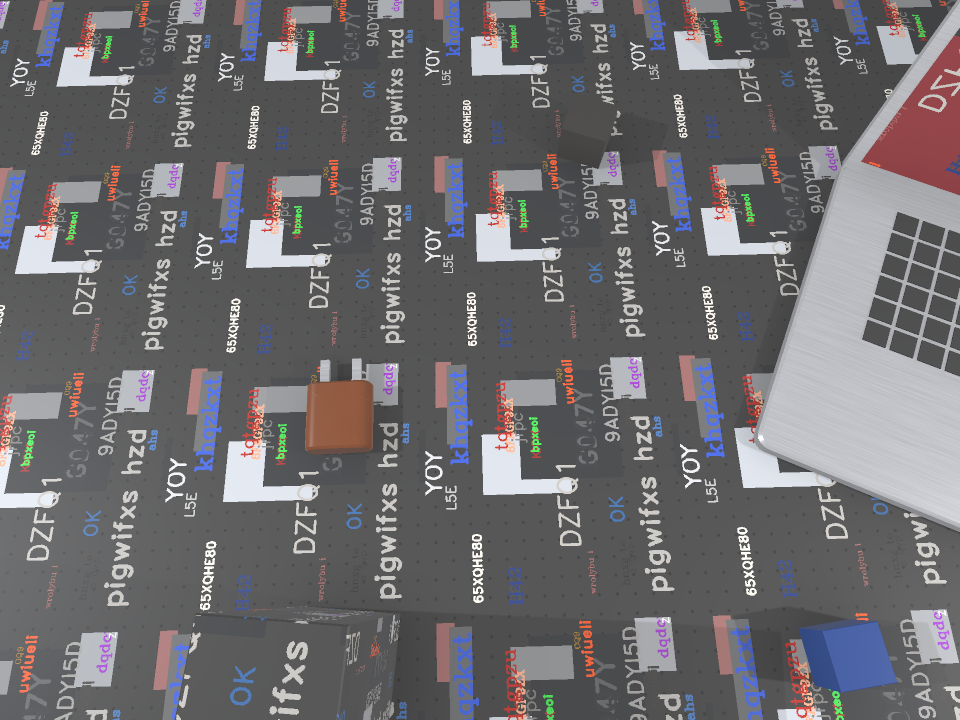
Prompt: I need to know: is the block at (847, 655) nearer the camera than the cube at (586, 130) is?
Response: Yes

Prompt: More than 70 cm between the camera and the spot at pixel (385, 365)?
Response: No

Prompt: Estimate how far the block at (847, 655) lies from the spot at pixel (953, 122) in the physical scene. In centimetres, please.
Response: 35.8 cm

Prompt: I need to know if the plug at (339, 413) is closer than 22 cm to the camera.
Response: No

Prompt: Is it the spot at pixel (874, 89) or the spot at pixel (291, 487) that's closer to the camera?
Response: The spot at pixel (291, 487)

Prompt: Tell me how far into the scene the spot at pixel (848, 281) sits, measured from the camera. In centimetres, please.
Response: 48.7 cm

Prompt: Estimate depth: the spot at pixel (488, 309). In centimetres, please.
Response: 49.5 cm

